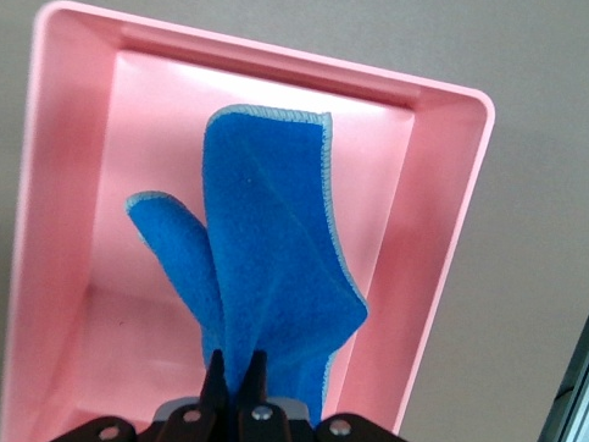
**Checking: how far is the spot at pixel (134,252) from my camera right now (cm)? No need to be exact. Use a full sentence.**
The spot at pixel (134,252) lies at roughly 36 cm from the camera.

**Of the two, the spot at pixel (103,34) and the cloth seen at (268,261), which one is farther back? Use a full sentence.**
Seen from the camera, of the spot at pixel (103,34) and the cloth seen at (268,261) the further one is the spot at pixel (103,34).

**Can you tell how far the spot at pixel (378,64) is from the camera (cm)? No need to be exact. Use a full sentence.**
From where the picture was taken, the spot at pixel (378,64) is about 34 cm away.

**Seen from the camera, which is farther off, the spot at pixel (390,333) or the spot at pixel (53,195)? Use a full sentence.**
As for the spot at pixel (390,333) and the spot at pixel (53,195), the farther away is the spot at pixel (390,333).

